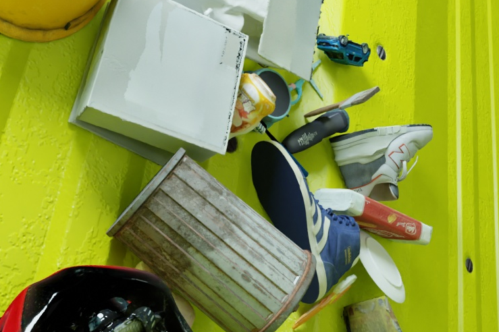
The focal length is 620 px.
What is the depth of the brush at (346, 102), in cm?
93.0
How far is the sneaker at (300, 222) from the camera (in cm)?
88.0
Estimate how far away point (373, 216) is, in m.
0.977
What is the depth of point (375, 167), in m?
1.014
